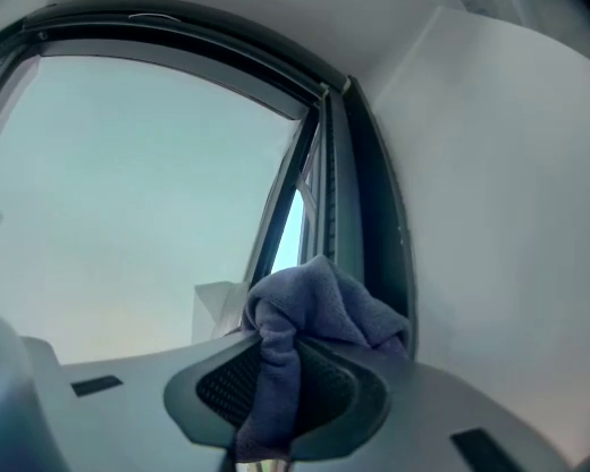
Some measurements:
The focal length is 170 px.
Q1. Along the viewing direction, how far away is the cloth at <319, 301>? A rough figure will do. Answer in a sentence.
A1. Relative to the camera, the cloth at <319, 301> sits at a depth of 9 cm.

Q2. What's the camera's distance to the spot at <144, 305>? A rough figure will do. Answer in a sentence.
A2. The depth of the spot at <144, 305> is 20 cm.

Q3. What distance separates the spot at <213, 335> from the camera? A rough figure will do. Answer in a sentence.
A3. In this image, the depth of the spot at <213, 335> is roughly 22 cm.

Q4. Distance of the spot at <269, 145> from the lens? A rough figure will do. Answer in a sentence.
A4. The z-distance from the camera to the spot at <269, 145> is 32 cm.

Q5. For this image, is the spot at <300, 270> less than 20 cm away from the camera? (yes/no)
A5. yes

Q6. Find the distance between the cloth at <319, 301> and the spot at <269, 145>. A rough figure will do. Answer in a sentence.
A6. The segment joining the cloth at <319, 301> and the spot at <269, 145> has a length of 32 cm.

